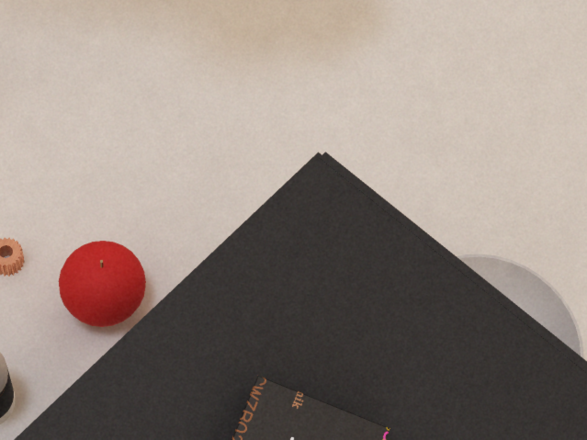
Input: What's the camera depth reading for the gear at [4, 251] in centimeters? Round it. Leave out the unit.
Output: 98
Input: Which has the larger distance to the camera, the point at [504, 302] or the point at [443, 2]?
Output: point at [443, 2]
Input: How far does the camera sit from the point at [433, 243] in centimeters? Round it. Leave out the unit.
Output: 71
Input: Please estimate how far the point at [541, 413] lies from the gear at [4, 251]. I need it in centimeters. Round it. Leave out the unit.
Output: 53
Input: Which is farther out, the point at [541, 413] or the point at [252, 67]?
Output: point at [252, 67]
Input: distance from camera to the point at [28, 320] in centimeters? Round it. Leave out the unit.
Output: 96
Input: is the point at [519, 266] further away than 200 cm from cam
Output: No.
